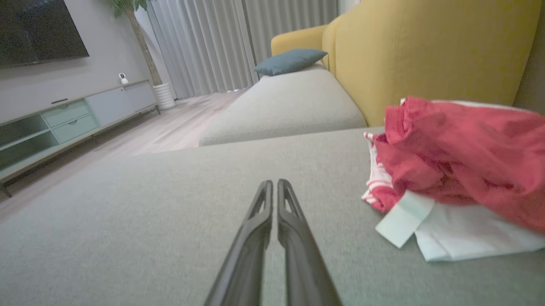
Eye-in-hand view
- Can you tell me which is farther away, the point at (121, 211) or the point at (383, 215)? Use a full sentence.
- Comparing the point at (383, 215) and the point at (121, 211), the more distant object is the point at (121, 211).
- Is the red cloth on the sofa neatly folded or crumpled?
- Crumpled in a heap
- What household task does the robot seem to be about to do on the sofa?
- Probably picking up or tidying clothes
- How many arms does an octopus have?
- An octopus has eight arms.
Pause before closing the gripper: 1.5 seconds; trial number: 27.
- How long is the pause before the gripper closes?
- The pause is 1.5 seconds.
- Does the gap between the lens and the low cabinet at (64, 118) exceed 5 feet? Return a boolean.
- True
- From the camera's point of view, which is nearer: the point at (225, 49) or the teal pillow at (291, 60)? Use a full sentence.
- Of the point at (225, 49) and the teal pillow at (291, 60), nearest the camera position is the teal pillow at (291, 60).
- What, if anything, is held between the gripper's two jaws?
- The gripper isn't holding anything.
